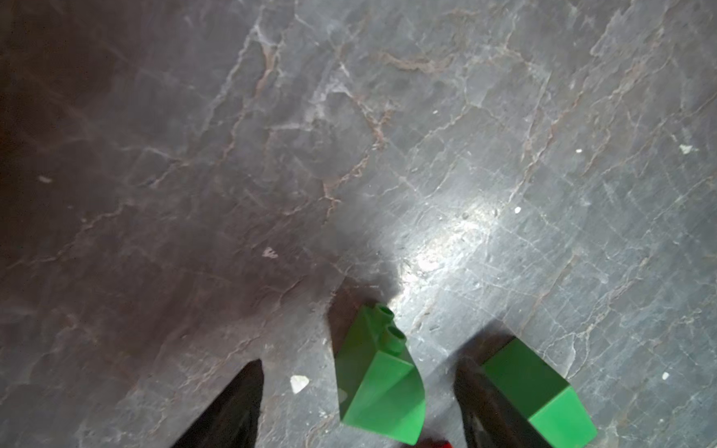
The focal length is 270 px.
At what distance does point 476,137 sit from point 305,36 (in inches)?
3.10

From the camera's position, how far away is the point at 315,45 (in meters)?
0.101

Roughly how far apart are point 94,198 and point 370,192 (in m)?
0.103

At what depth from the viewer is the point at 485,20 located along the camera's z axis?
10.8 centimetres

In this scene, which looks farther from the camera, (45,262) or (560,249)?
(560,249)

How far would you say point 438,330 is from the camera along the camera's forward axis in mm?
134

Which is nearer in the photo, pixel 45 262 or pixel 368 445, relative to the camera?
pixel 45 262

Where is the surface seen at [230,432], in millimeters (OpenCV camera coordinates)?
(-33, 50, 72)

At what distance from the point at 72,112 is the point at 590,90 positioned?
20.5cm

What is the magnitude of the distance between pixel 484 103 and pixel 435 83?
2.3 centimetres

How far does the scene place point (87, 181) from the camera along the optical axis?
98 mm

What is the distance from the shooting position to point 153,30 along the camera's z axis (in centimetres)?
9.2

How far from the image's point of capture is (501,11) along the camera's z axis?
0.109 m

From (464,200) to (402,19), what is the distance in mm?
73

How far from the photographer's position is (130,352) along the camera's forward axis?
4.46 inches

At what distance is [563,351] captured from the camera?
0.492ft

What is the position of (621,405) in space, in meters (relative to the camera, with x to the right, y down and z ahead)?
(0.157, 0.101, 0.165)

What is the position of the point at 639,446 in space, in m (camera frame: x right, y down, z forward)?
(0.177, 0.130, 0.175)

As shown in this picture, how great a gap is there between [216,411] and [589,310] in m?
0.177

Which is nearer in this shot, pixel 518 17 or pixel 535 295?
pixel 518 17

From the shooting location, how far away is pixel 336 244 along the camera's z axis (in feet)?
0.386
